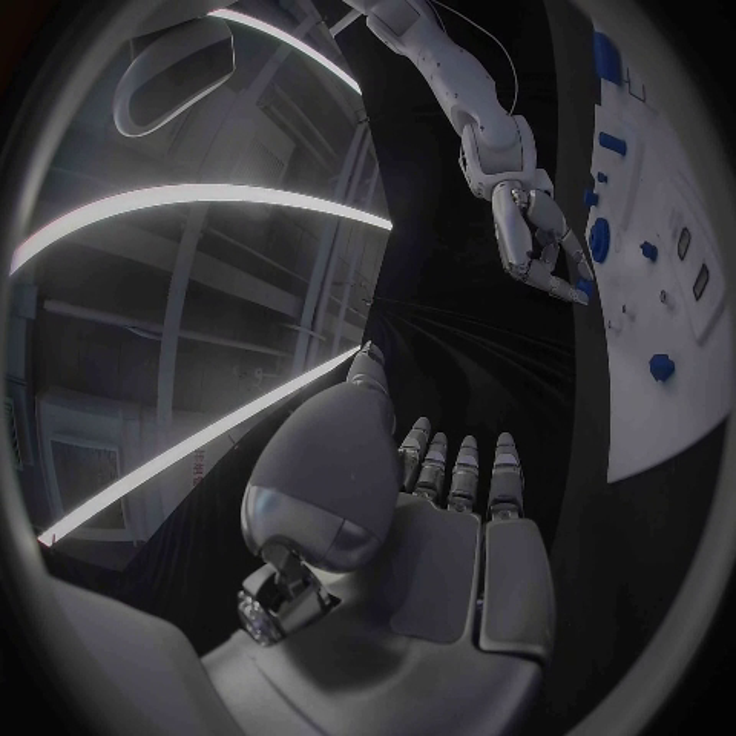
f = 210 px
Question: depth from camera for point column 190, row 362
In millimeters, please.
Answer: 1698 mm or so.

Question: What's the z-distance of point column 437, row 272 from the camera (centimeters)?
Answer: 122 cm from the camera.

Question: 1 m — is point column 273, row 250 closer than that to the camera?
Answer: no

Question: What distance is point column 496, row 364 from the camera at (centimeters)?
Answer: Maybe 85 cm.

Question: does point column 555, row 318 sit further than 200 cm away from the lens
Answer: no

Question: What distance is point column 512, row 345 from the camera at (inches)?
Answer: Around 34 in.

